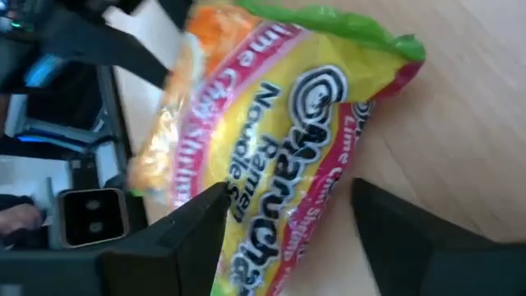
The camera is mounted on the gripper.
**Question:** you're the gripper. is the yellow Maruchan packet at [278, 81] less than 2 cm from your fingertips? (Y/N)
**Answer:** N

